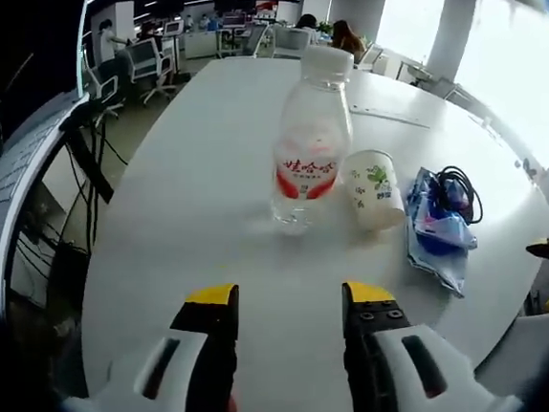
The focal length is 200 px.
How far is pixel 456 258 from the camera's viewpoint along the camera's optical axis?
7.20 inches

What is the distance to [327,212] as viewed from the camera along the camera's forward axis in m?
0.231

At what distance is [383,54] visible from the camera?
2222mm

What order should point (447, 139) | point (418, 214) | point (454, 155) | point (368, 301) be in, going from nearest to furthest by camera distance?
point (368, 301), point (418, 214), point (454, 155), point (447, 139)

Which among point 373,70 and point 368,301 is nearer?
point 368,301

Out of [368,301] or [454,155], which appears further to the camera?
[454,155]

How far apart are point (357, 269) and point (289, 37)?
254.3 centimetres

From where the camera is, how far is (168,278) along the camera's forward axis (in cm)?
17.1

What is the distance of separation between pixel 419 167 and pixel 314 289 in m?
0.309

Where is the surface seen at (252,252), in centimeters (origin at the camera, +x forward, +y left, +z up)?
(19.6, 2.2, -4.7)

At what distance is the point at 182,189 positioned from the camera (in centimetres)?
24.2

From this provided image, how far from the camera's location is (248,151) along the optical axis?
29.5 centimetres

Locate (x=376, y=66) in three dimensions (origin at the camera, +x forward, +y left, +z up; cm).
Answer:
(237.5, -160.9, 226.4)

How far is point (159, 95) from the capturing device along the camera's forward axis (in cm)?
227.4

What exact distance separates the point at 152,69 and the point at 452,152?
2827mm

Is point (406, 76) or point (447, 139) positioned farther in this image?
point (406, 76)

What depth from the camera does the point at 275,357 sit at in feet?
0.443

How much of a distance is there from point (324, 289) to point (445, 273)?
0.153 m

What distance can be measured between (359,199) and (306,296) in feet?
0.375

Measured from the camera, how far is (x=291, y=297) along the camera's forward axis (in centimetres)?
17.0

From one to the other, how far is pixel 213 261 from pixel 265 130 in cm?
24.1

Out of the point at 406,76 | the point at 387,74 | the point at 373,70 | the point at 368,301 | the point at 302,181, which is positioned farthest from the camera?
the point at 387,74

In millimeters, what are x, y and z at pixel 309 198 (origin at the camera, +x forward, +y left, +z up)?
(160, -28, 6)
